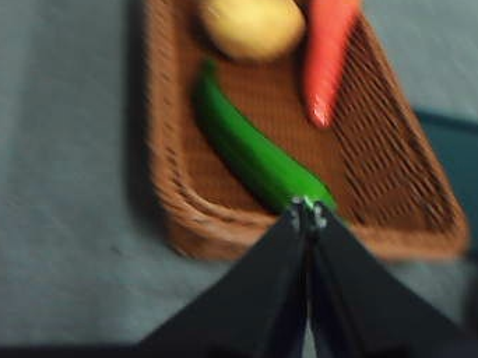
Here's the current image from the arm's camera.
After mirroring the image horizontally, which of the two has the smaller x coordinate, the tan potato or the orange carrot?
the orange carrot
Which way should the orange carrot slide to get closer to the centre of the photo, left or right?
left
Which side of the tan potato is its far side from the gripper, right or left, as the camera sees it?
left
